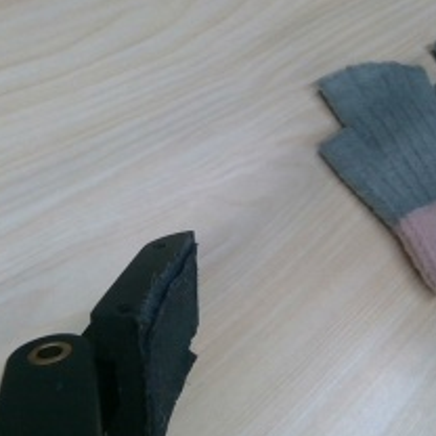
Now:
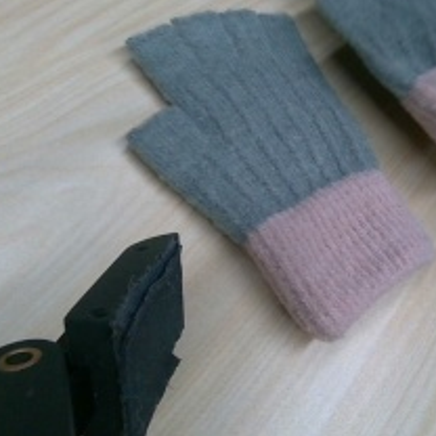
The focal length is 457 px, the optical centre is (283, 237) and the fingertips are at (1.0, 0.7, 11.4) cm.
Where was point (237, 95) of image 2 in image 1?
[390, 123]
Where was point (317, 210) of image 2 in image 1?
out of view
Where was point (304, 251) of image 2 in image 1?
out of view
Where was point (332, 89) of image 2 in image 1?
out of view
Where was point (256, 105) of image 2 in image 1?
[402, 132]
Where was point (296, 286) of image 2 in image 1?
[432, 257]
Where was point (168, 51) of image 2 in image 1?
[344, 88]
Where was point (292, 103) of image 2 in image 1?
[425, 132]
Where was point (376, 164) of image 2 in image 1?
out of view
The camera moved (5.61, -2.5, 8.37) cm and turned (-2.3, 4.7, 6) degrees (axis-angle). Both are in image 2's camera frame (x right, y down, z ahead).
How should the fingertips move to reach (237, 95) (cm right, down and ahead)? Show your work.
In image 1: (390, 123)
Lens distortion: small
Without the rotation = (390, 123) rotated by (2.3, -4.7, -6) degrees = (339, 97)
Parallax in x = 339 - 237 = 102 px
Pixels from centre = 339 - 283 = 56 px
Depth = (focal length × move right - pixels from centre × move ahead) / parallax = (457 × 5.61 - 56 × 8.37) / 102 = (2563.77 - 468.72) / 102 = 2095.05 / 102 = 20.5 cm
Right of the camera = (x - centre x) × depth / focal length = (237 - 283) × 20.5 / 457 = -2.1 cm
Down from the camera = (y - centre y) × depth / focal length = (95 - 237) × 20.5 / 457 = -6.4 cm
Offset = (right, down, depth) - fingertips = (-2.1, -6.4, 20.5) - (1.0, 0.7, 11.4) = (-3.1, -7.1, 9.1) cm
Between the fingers? no
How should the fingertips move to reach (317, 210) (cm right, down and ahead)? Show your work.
In image 1: out of view, so can't triangulate
Depth by eye ≈ 19.1 cm
Right of the camera = (x - centre x) × depth / focal length = (317 - 283) × 19.1 / 457 = 1.4 cm
Down from the camera = (y - centre y) × depth / focal length = (210 - 237) × 19.1 / 457 = -1.1 cm
Offset = (right, down, depth) - fingertips = (1.4, -1.1, 19.1) - (1.0, 0.7, 11.4) = (0.4, -1.8, 7.7) cm
Between the fingers? no
